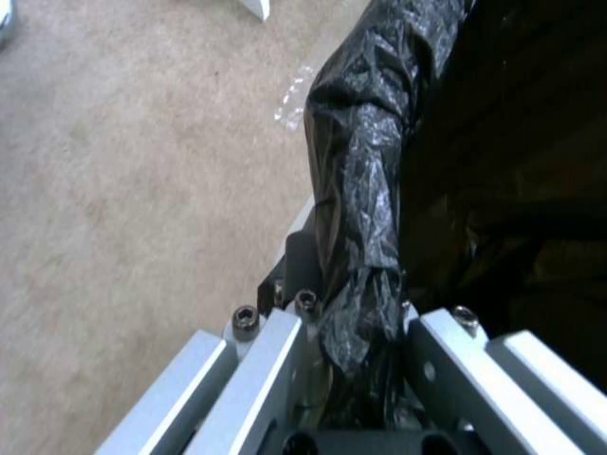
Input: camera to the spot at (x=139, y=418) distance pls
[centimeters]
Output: 6.3cm.
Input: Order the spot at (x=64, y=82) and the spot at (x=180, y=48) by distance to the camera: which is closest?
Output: The spot at (x=64, y=82).
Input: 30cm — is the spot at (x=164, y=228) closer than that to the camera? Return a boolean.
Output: False
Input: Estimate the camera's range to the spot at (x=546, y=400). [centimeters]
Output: 6.6cm.
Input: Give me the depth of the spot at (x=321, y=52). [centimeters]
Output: 66.9cm.
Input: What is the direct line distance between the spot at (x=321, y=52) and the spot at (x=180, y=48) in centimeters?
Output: 28.7cm.
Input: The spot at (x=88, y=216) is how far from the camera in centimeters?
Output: 42.0cm.
